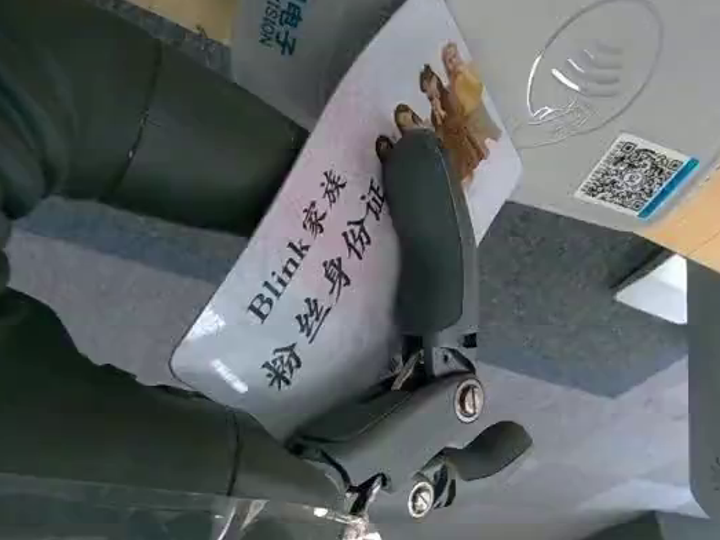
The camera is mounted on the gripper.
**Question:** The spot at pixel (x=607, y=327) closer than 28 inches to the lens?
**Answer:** Nope

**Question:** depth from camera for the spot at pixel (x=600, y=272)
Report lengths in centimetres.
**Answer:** About 131 centimetres

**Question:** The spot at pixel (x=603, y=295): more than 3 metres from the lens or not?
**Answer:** Nope

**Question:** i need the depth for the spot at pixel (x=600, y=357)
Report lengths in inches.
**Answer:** About 62 inches

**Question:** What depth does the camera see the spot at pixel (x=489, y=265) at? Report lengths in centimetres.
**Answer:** About 131 centimetres

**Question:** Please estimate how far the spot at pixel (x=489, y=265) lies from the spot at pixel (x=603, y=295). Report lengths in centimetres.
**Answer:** About 31 centimetres

